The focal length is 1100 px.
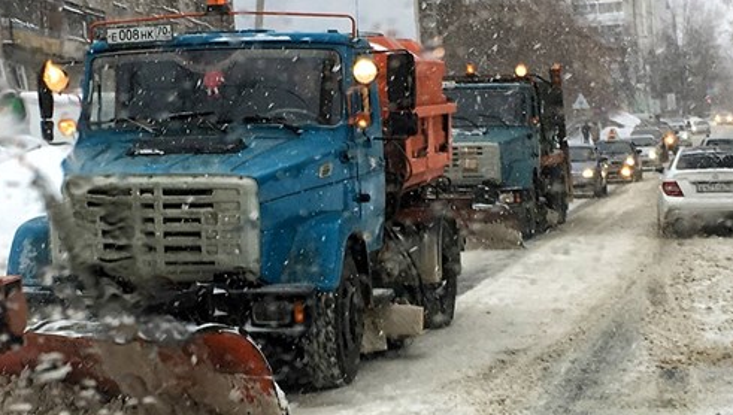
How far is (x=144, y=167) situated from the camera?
686cm

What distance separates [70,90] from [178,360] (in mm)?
3010

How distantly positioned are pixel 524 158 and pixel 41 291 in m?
12.1

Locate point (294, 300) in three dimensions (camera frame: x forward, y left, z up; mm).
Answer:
(6866, 445, -580)

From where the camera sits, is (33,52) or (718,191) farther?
(33,52)

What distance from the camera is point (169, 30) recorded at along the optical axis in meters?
7.92

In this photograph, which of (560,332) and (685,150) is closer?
(560,332)

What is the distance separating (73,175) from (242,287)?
1267 mm

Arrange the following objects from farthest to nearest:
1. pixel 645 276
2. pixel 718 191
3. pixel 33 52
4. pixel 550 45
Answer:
pixel 550 45 → pixel 33 52 → pixel 718 191 → pixel 645 276

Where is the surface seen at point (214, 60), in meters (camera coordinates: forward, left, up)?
(7.88, 1.09, 1.05)

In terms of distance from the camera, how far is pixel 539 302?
1145 centimetres

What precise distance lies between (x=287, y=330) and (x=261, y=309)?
0.21 m

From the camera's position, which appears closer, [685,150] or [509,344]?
[509,344]

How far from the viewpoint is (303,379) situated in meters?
7.27

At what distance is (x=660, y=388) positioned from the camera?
23.8ft

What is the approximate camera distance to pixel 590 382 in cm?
758

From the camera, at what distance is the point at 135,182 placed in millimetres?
6725

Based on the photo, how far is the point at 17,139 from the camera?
23898 mm

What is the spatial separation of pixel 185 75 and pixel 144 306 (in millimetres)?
1827

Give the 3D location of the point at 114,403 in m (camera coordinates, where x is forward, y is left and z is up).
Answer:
(6.27, 1.43, -1.11)

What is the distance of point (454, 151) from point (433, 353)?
8813 millimetres

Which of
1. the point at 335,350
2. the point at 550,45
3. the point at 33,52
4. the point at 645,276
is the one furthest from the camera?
the point at 550,45

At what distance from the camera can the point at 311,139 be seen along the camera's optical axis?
7587 millimetres
